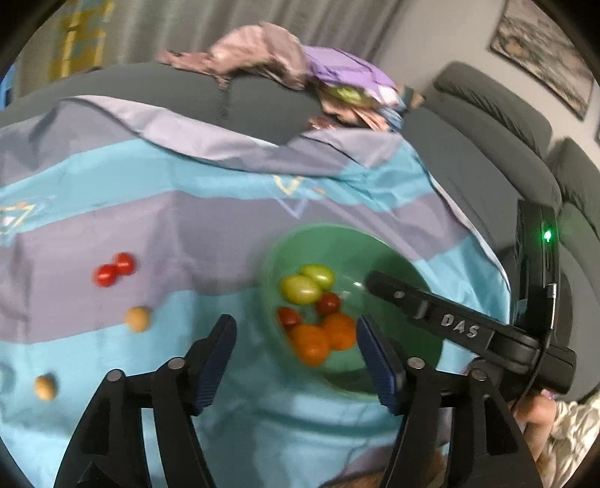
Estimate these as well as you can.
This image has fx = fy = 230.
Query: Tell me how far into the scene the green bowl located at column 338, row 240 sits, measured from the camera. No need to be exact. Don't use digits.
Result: Twenty-nine centimetres
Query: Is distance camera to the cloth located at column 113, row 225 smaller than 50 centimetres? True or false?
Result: True
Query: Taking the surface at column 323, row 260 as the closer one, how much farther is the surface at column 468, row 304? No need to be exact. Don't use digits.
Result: Twelve centimetres
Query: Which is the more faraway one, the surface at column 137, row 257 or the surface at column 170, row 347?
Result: The surface at column 137, row 257
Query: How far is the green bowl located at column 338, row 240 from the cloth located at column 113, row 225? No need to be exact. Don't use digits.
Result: Thirty centimetres
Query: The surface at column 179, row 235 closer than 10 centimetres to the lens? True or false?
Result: False
